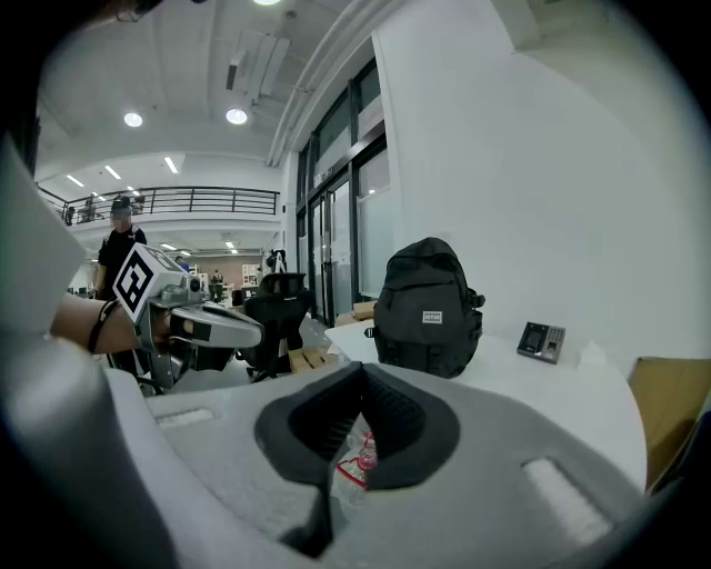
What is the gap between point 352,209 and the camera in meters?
2.092

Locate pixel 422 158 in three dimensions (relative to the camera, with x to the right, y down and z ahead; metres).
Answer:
(0.447, -0.834, 0.961)

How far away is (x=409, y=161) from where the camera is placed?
1.055 meters

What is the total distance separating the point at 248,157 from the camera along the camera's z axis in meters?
3.812

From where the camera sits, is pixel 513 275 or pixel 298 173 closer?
pixel 513 275

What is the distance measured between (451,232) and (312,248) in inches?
114.21

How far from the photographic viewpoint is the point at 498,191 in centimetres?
63.3

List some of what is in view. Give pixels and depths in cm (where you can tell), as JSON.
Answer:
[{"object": "backpack", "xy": [427, 303], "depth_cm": 41.6}, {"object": "keypad", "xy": [540, 340]}, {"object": "table", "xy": [522, 391]}]

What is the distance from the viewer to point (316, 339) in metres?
2.432

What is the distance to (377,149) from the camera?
1.713m

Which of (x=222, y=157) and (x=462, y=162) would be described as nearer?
(x=462, y=162)

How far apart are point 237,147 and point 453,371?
620.6 cm

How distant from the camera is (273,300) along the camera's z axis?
0.987 meters

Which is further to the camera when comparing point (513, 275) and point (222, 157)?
point (222, 157)

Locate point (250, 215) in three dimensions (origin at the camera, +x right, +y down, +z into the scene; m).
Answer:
(-2.971, -1.809, 4.046)

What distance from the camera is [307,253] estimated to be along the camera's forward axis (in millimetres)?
3510

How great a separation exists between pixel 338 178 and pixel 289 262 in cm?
242.8

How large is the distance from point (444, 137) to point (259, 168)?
209.71 inches
